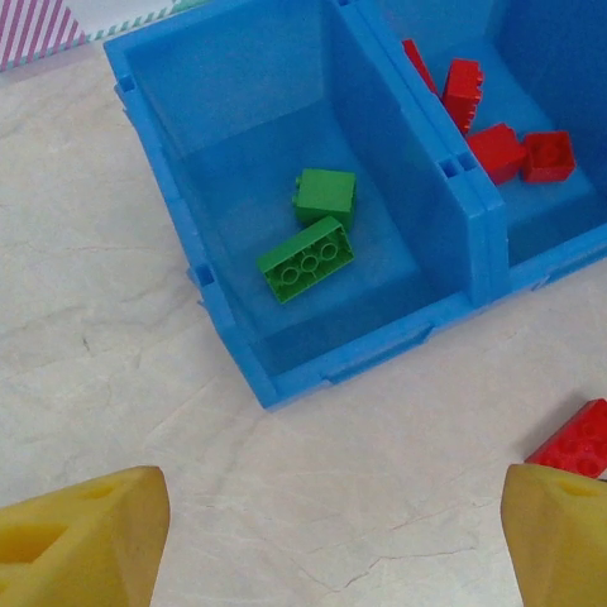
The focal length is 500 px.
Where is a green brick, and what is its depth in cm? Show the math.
Position in the image: (318, 252)
Endpoints: (269, 282), (346, 234)
Apparent size = sqrt((346 - 269)^2 + (282 - 234)^2) = 91 px
Real size: about 6.4 cm
Depth = focal length * real size / apparent size = 500 * 6.4 / 91 = 35.2 cm
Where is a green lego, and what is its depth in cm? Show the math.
Position in the image: (326, 192)
Endpoints: (295, 194), (354, 201)
Apparent size = sqrt((354 - 295)^2 + (201 - 194)^2) = 59 px
Real size: about 4.2 cm
Depth = focal length * real size / apparent size = 500 * 4.2 / 59 = 35.6 cm
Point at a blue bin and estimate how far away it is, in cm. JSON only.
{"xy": [244, 94], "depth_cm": 37.2}
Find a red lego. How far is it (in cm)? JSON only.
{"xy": [593, 439], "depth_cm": 31.1}
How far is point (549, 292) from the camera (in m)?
0.361
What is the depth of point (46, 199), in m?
0.399
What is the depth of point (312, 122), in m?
0.407
